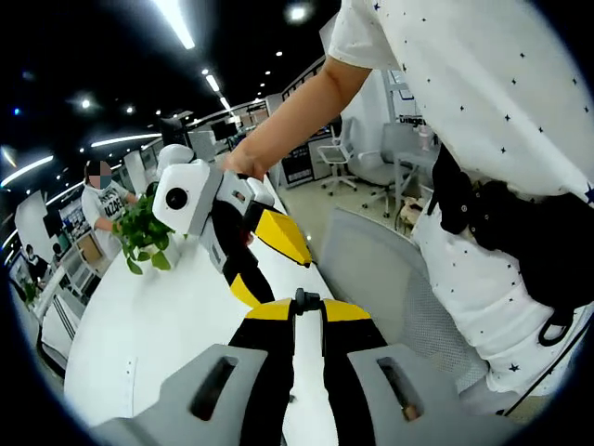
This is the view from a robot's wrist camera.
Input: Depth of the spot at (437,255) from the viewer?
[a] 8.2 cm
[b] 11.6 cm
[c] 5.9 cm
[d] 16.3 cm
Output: [d]
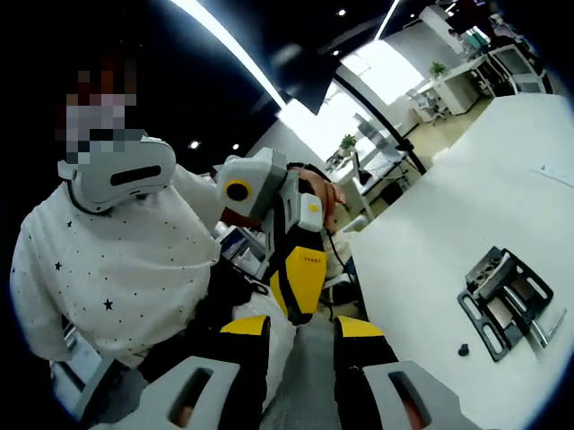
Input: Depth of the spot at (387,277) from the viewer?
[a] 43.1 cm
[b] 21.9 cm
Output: [a]
